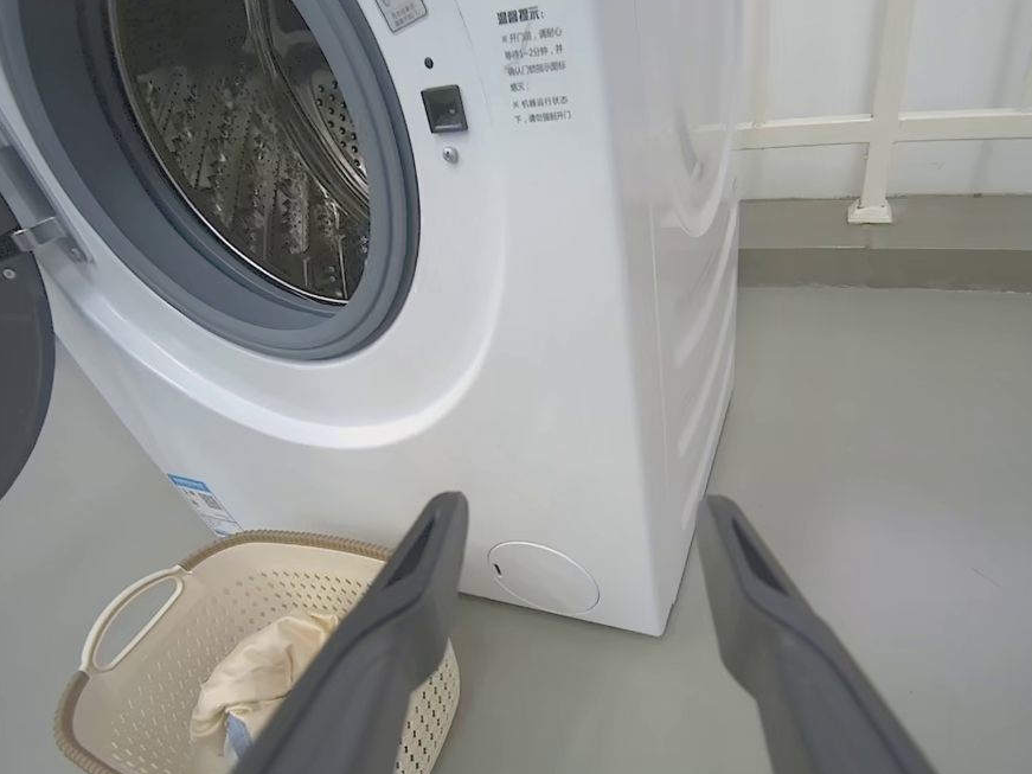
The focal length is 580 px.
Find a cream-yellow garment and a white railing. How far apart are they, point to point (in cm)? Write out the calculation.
Cream-yellow garment: pixel (248, 684), depth ~ 43.2 cm
White railing: pixel (890, 127), depth ~ 87.3 cm
Gap in the image plane ~ 97.9 cm
Depth gap = 87.3 - 43.2 = 44.1 cm
Straight-line distance = sqrt(gap in the image plane**2 + depth gap**2) = sqrt(97.9**2 + 44.1**2) = 107.4 cm
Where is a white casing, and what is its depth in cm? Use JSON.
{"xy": [532, 396], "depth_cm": 36.8}
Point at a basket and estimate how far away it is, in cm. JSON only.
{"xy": [263, 574], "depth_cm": 53.6}
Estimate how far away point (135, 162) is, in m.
0.42
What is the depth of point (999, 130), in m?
0.83
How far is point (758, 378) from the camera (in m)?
0.80
